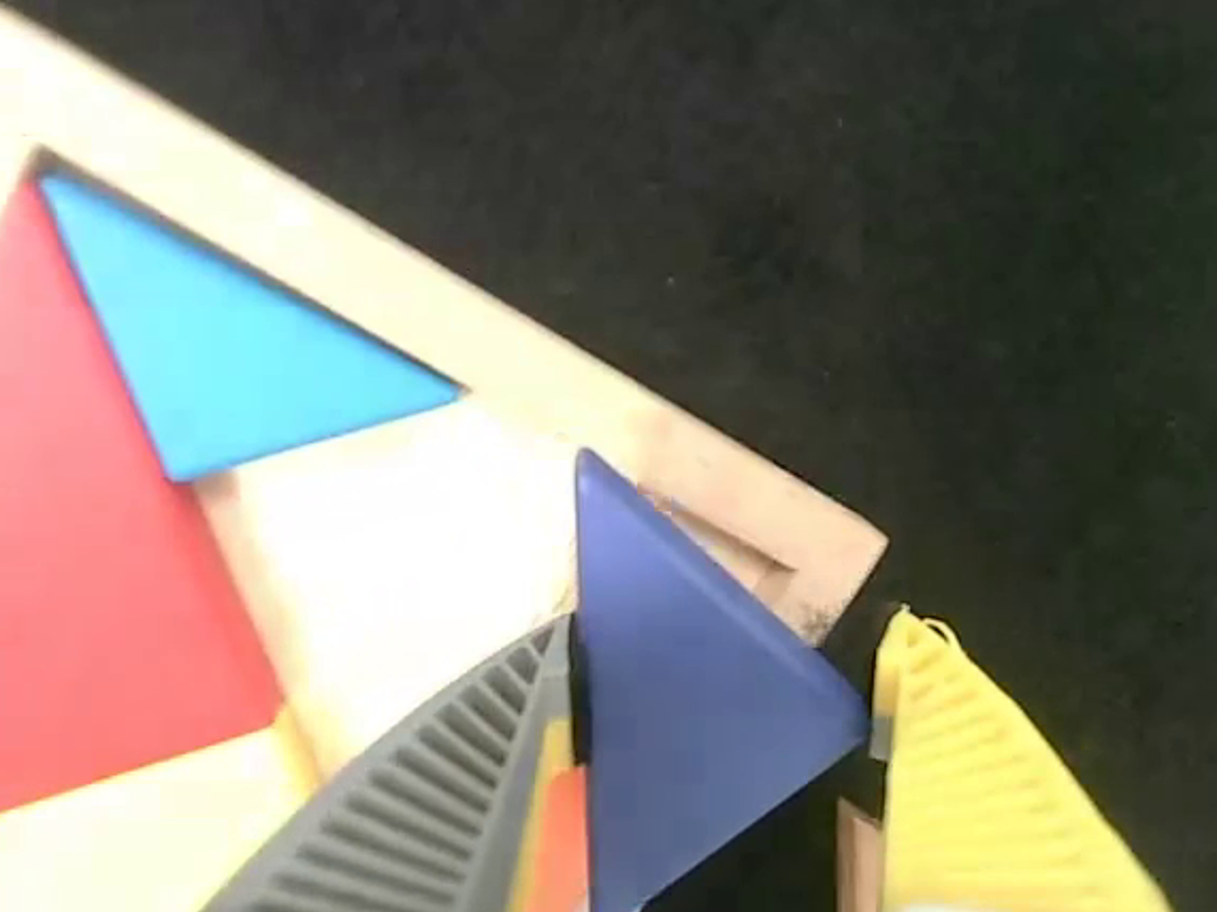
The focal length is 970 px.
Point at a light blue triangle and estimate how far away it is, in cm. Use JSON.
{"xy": [224, 339], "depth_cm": 11.9}
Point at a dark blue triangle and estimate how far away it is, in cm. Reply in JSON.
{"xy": [691, 704], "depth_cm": 12.0}
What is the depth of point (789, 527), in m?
0.141
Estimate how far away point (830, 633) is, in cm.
15.4
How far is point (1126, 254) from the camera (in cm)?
14.7
